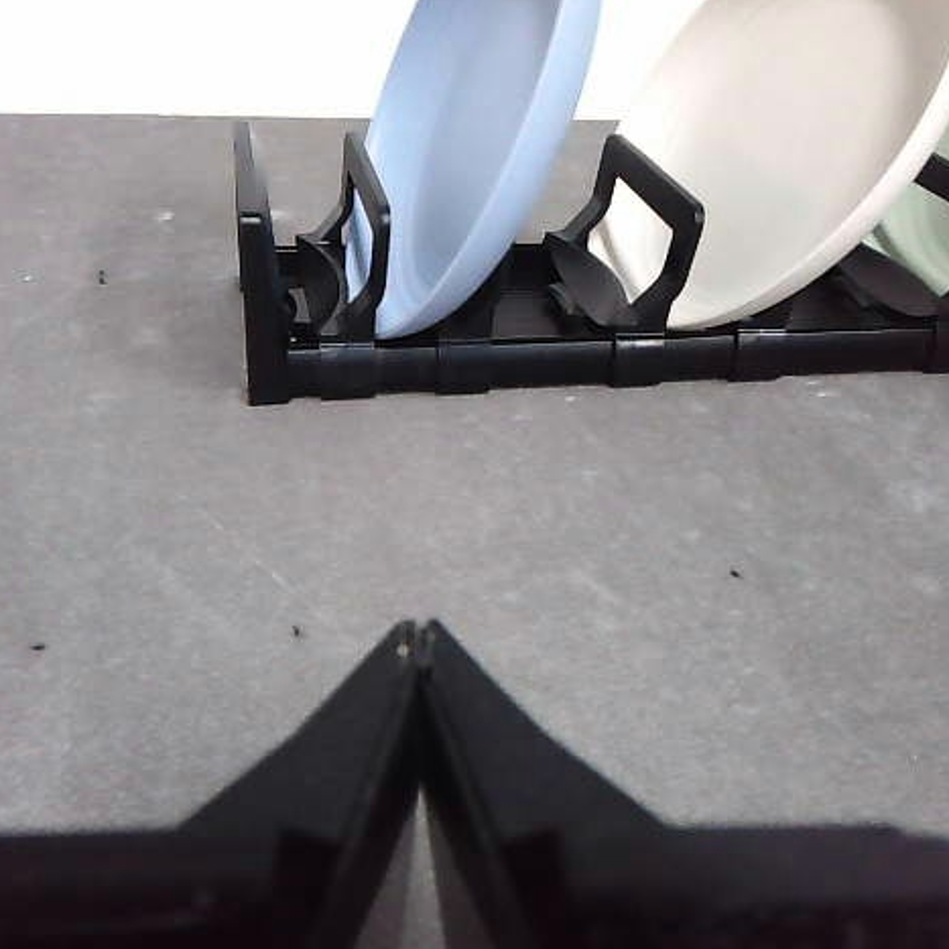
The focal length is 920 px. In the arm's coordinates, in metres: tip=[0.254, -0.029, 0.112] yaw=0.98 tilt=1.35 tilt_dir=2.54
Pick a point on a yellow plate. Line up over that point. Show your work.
Yellow plate: pixel (789, 147)
Spot straight below the gripper: below the image
Error right in the image ≈ 0.167 m
Error up in the image ≈ 0.330 m
Image right, in the arm's axes = (cos(yaw), sin(yaw)) = (cos(0.98), sin(0.98)) = (0.557, 0.830)
Image up, in the arm's axes = (-sin(yaw), cos(yaw)) = (-0.830, 0.557)
Move = error right * image right + error up * image up = 0.167 * (0.557, 0.830) + 0.330 * (-0.830, 0.557) = (-0.181, 0.322) m
Target = tip + move = (0.254, -0.029) + (-0.181, 0.322) = (0.073, 0.293) m
Distance to move = sqrt((-0.181)^2 + 0.322^2) = 0.369 m
Lined up already (within 0.02 m)? 0.369 >= 0.02, so no
